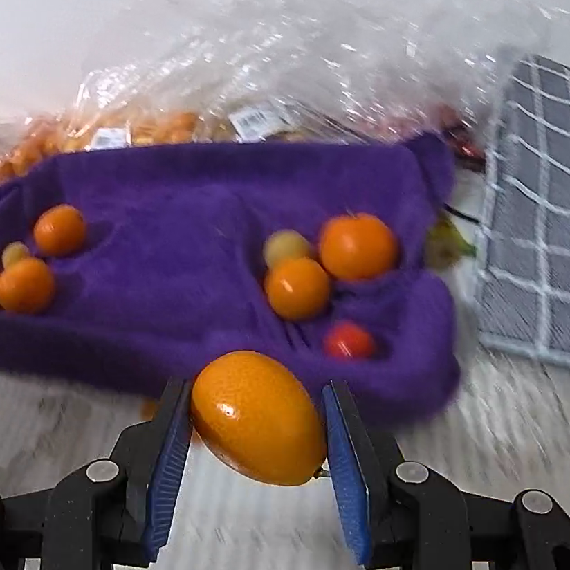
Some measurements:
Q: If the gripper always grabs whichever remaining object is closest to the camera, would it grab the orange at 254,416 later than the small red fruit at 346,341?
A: No
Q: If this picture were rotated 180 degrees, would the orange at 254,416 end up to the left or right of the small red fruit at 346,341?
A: Right
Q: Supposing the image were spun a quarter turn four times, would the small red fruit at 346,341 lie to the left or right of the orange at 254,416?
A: Right
